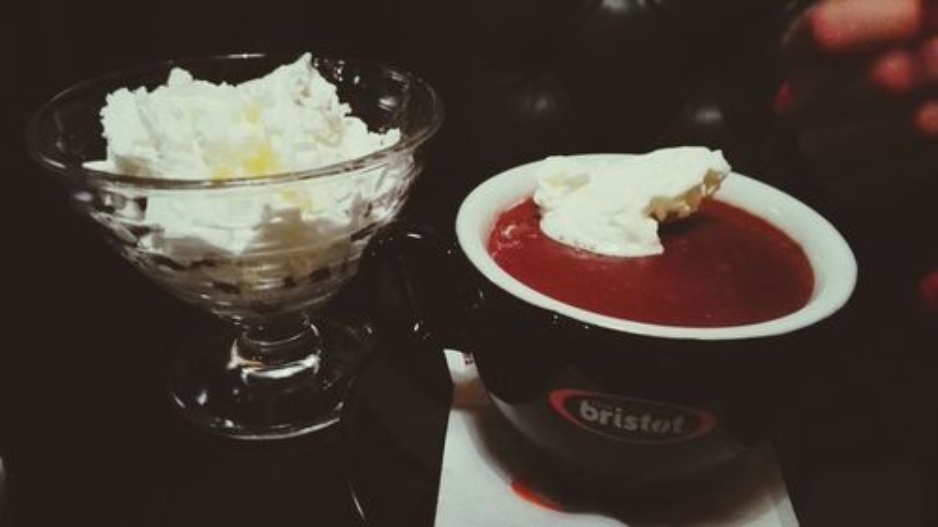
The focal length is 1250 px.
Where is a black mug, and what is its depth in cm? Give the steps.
Pixel: (620, 361)
Edges: (398, 312), (807, 368)
Apparent span = √((807 - 398)² + (368 - 312)²) = 413 px
Actual span ≈ 10.2 cm
Depth = focal length · actual span / apparent span = 1250 · 10.2 / 413 = 30.9 cm
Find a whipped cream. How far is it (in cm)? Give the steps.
Pixel: (248, 149)
Edges: (87, 164), (402, 182)
Apparent span = √((402 - 87)² + (182 - 164)²) = 316 px
Actual span ≈ 8.9 cm
Depth = focal length · actual span / apparent span = 1250 · 8.9 / 316 = 35.2 cm
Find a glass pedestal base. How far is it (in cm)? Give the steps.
Pixel: (269, 381)
Edges: (173, 400), (366, 353)
Apparent span = √((366 - 173)² + (400 - 353)²) = 199 px
Actual span ≈ 6.1 cm
Depth = focal length · actual span / apparent span = 1250 · 6.1 / 199 = 38.3 cm
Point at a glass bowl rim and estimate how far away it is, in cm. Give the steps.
Pixel: (237, 182)
Edges: (27, 137), (443, 115)
Apparent span = √((443 - 27)² + (137 - 115)²) = 417 px
Actual span ≈ 11.7 cm
Depth = focal length · actual span / apparent span = 1250 · 11.7 / 417 = 35.1 cm
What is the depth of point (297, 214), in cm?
33.7
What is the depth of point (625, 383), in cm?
29.8
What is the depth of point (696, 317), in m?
0.305
